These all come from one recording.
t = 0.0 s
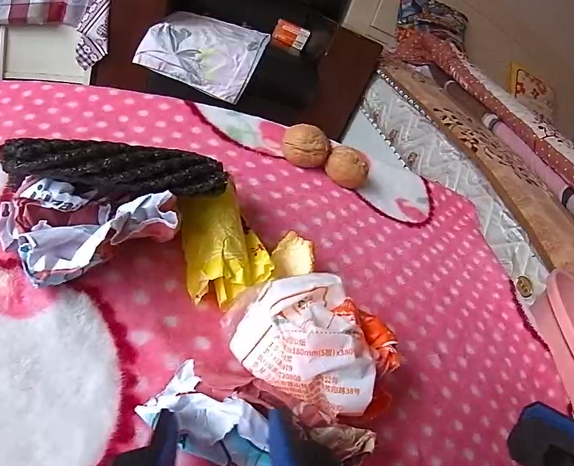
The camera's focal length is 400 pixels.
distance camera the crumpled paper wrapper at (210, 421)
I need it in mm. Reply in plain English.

Roughly 108 mm.

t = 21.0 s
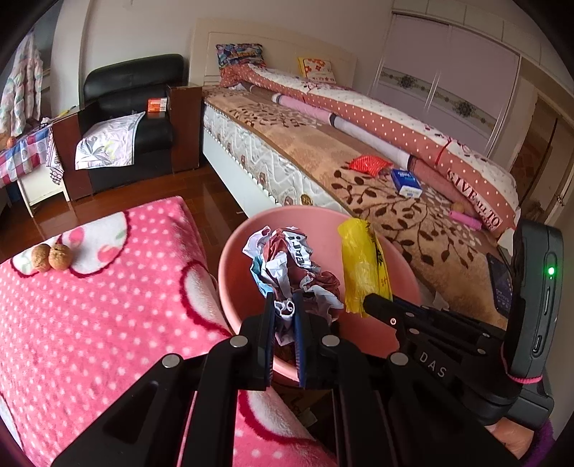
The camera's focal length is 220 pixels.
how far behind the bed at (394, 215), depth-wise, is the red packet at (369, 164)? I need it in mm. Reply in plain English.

Roughly 63 mm farther from the camera.

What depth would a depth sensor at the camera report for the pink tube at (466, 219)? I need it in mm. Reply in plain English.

Around 397 mm.

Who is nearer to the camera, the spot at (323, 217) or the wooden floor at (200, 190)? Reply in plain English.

The spot at (323, 217) is closer to the camera.

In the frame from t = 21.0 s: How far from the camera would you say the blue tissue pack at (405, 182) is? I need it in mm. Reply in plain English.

Somewhere near 413 mm.

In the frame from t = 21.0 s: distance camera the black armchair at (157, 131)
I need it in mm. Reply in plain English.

Looks like 954 mm.

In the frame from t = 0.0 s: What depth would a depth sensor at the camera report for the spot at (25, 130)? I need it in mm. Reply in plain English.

It's about 227 mm away.

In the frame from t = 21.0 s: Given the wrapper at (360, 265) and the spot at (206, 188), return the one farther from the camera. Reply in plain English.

The spot at (206, 188) is deeper.

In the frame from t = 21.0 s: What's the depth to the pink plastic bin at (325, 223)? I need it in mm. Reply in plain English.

It's about 303 mm away.

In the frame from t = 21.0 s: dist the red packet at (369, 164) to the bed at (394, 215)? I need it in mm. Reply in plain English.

About 138 mm, straight-line.

